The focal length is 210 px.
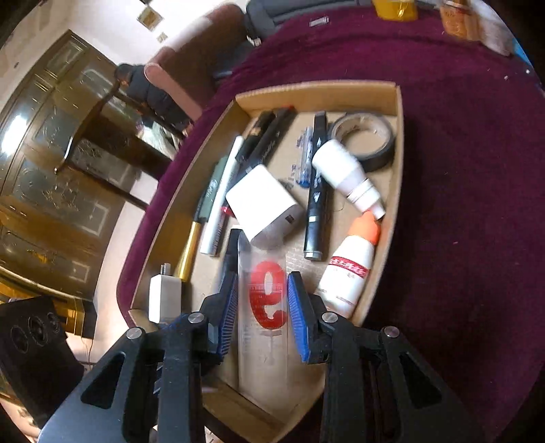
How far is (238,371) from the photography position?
0.138 meters

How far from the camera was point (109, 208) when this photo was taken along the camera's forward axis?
7.593ft

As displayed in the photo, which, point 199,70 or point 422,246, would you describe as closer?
point 422,246

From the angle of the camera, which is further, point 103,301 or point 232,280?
point 103,301

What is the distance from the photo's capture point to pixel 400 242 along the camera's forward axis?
119 mm

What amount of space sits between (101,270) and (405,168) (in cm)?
330.4

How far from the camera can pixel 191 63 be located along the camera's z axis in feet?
3.117

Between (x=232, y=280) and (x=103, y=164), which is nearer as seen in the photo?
(x=232, y=280)

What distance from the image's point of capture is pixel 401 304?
0.105 metres

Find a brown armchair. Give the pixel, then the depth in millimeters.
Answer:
(190, 65), 951 millimeters

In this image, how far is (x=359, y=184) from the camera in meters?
0.132

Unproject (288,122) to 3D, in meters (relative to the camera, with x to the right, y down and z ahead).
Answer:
(0.030, -0.115, 0.217)

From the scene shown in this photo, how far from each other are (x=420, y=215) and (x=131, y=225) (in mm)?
2496

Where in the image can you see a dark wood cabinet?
(51, 164)

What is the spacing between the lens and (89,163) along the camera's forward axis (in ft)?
6.488

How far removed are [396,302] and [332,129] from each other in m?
0.141

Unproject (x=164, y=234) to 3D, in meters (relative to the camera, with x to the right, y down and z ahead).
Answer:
(-0.110, 0.012, 0.221)

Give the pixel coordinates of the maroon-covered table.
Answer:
(460, 170)

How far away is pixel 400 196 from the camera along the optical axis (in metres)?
0.130

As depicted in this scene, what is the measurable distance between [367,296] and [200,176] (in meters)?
0.214
